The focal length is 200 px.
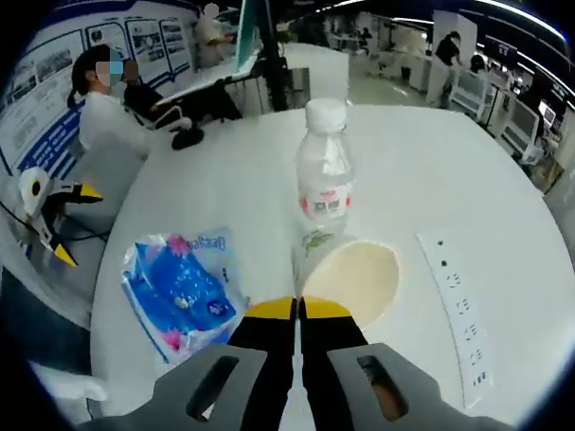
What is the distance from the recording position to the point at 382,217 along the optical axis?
27.5cm

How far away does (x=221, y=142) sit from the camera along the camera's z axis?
45.0 centimetres

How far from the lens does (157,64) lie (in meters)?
1.884

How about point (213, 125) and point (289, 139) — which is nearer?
point (289, 139)

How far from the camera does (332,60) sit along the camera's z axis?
4.515 feet

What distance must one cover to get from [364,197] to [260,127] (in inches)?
12.72

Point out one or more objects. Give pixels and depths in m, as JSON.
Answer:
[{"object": "paper cup", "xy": [350, 278], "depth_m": 0.114}, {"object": "bottle", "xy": [324, 171], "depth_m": 0.163}]

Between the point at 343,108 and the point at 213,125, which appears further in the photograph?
the point at 213,125

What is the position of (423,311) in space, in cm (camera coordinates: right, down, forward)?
(16.6, 12.1, 18.5)

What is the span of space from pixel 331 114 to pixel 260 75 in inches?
18.37

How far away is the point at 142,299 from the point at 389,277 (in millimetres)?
250

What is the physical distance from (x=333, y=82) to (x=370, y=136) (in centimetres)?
160.7

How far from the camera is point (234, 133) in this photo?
472 mm

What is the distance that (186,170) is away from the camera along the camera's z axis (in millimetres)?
398

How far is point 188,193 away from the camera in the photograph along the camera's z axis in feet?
1.149

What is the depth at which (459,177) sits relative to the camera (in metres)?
0.307

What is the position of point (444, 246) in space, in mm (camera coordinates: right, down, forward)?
(233, 50, 229)

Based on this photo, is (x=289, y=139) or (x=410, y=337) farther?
(x=289, y=139)
